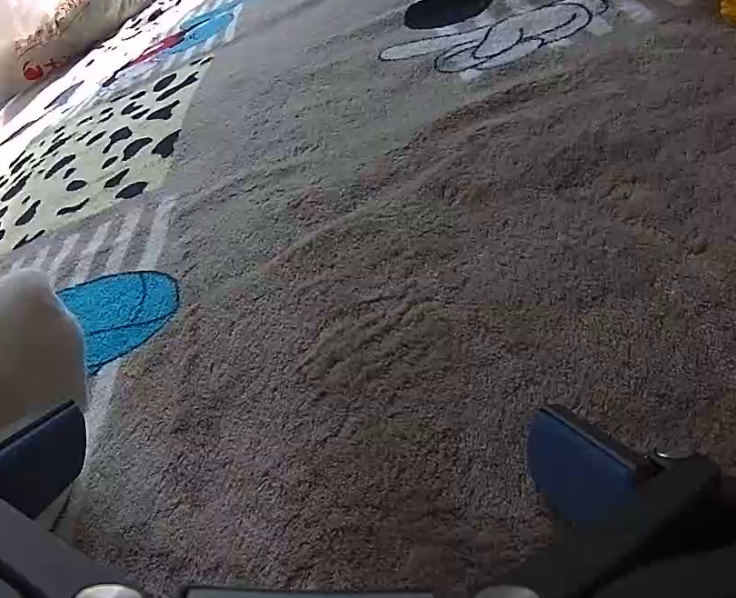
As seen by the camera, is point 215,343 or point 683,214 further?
point 215,343

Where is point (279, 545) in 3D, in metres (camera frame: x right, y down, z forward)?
(-0.021, 0.062, 0.160)

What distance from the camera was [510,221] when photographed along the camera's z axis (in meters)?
0.218

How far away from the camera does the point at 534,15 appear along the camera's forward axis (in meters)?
0.340

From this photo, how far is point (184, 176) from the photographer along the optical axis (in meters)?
0.370

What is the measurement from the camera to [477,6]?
1.250 ft

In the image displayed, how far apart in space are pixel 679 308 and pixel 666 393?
26 mm

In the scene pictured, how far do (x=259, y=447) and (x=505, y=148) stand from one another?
145 millimetres

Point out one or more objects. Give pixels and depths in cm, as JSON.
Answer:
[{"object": "blanket", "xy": [497, 224], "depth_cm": 22.0}]

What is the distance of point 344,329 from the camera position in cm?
21.0

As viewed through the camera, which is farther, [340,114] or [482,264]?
[340,114]

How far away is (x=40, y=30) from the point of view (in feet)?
3.235

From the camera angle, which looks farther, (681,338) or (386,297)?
(386,297)

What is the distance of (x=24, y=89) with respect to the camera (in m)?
1.020

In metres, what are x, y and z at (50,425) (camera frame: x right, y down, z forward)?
(-0.058, 0.024, 0.113)

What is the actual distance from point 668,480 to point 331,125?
11.43 inches

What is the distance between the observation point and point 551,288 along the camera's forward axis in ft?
0.613

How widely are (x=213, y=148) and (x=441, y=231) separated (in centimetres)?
20.2
